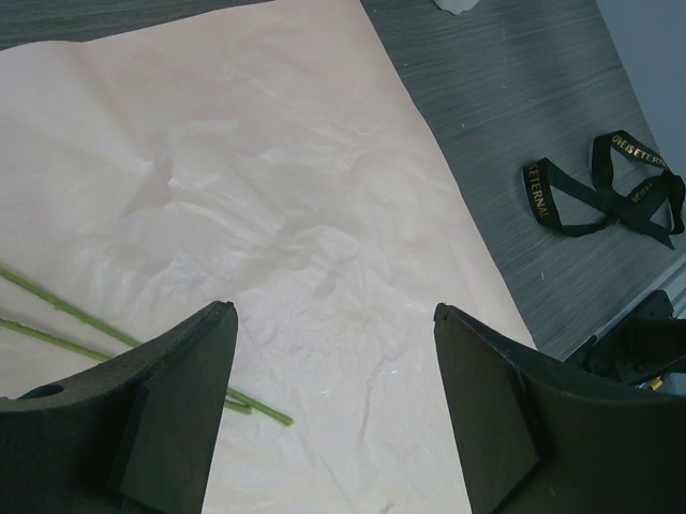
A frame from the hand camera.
### Determine whether the paper near (243, 155) is down or up from the stem near (29, 286) in the image.
up

### From the camera's view, compared with the stem near (29, 286), is the paper near (243, 155) right or left?
right

